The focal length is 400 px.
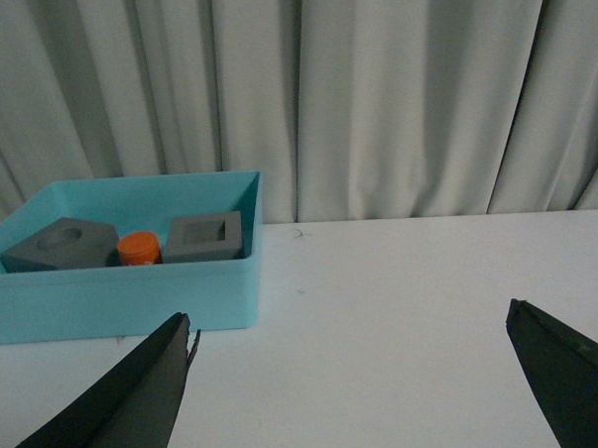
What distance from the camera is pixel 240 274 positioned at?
40.4cm

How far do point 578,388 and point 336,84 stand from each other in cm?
50.3

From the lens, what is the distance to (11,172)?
1.989 ft

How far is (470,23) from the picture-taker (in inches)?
19.63

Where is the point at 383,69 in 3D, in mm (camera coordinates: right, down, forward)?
(115, -210, 537)

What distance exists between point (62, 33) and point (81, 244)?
282 mm

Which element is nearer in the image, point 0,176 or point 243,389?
point 243,389

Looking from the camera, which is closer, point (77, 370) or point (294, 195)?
point (77, 370)

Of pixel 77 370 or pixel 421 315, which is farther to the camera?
pixel 421 315

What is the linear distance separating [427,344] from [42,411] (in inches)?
15.44

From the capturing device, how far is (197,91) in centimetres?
53.3

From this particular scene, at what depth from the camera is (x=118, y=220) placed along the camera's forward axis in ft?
2.035

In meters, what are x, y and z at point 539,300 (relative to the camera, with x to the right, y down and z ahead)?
(0.299, 0.095, 0.484)

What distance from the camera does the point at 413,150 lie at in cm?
60.9

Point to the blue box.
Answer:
(122, 297)

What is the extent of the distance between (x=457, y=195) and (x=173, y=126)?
457 mm

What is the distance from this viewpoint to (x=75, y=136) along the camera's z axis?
0.575 m

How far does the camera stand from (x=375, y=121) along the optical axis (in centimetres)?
57.9
